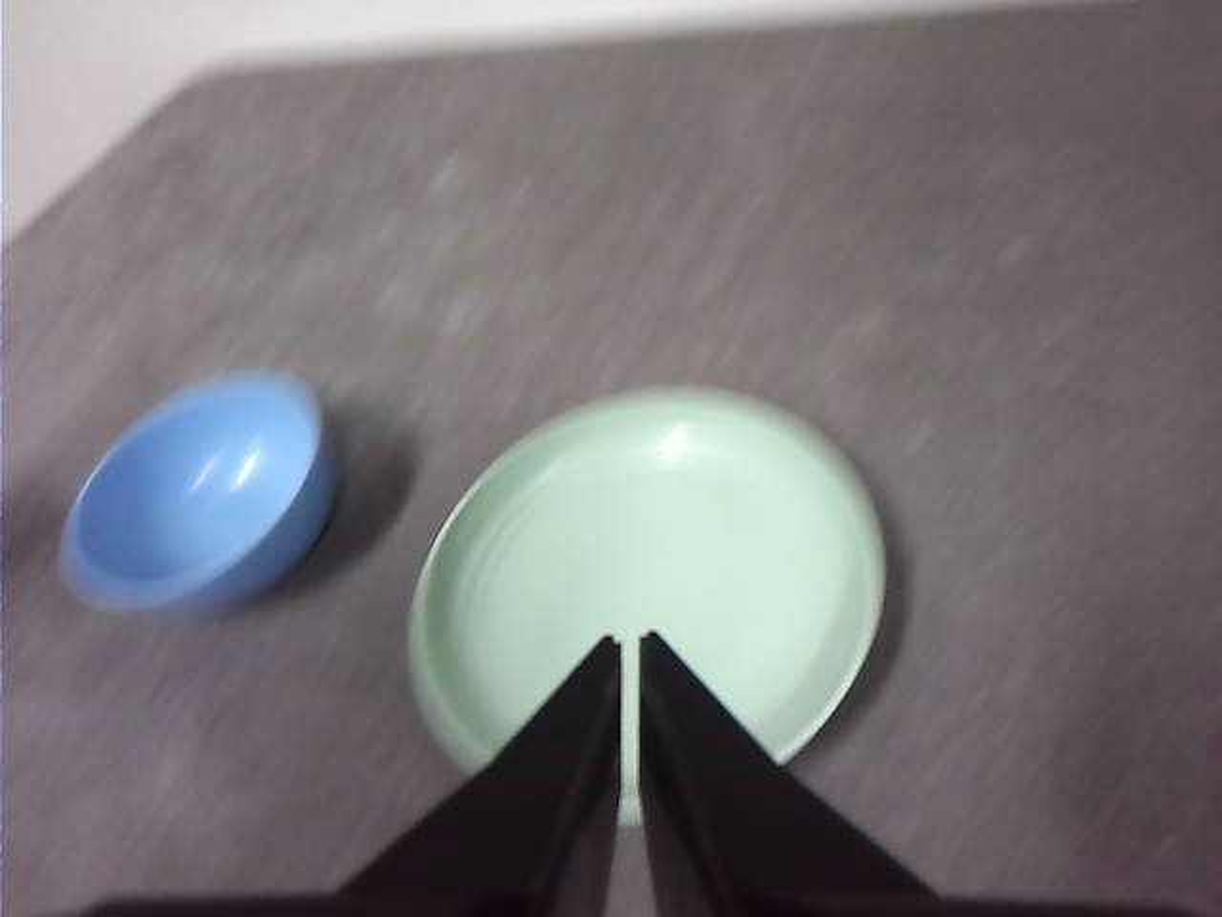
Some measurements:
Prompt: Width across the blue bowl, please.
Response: roughly 134 mm

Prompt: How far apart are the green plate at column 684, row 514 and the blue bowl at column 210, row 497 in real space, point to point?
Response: roughly 271 mm

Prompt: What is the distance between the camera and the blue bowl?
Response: roughly 483 mm

